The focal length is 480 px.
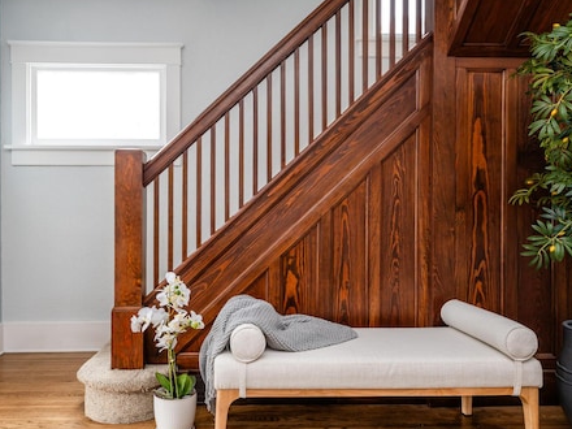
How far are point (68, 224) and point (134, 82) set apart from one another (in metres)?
1.15

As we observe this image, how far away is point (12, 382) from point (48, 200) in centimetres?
130

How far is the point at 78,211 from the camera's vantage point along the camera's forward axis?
349cm

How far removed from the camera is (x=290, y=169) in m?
2.54

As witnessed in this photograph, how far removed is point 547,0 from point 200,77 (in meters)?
2.22

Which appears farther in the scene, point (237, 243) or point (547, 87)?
point (237, 243)

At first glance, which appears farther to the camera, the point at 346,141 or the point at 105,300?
the point at 105,300

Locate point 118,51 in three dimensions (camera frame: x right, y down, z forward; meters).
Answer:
(-1.21, -1.18, 3.47)

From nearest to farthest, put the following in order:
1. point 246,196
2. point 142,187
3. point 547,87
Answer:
point 547,87 < point 142,187 < point 246,196

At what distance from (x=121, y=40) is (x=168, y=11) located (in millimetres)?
403

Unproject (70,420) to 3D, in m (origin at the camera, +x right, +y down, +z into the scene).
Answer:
(-1.04, 1.00, 2.29)

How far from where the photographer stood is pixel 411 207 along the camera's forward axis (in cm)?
257

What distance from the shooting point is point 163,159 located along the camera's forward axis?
2.43 m

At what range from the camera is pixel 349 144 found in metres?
2.57

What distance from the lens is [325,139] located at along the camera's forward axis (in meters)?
2.57

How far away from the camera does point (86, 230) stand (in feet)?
11.5

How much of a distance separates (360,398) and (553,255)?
121cm

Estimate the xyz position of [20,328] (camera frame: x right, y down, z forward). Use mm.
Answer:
(-1933, 828, 3440)

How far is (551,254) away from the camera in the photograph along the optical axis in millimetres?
1994

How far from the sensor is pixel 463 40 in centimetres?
249

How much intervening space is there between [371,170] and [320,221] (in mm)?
380

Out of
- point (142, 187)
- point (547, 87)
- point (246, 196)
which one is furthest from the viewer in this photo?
point (246, 196)

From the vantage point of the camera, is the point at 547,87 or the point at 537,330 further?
the point at 537,330
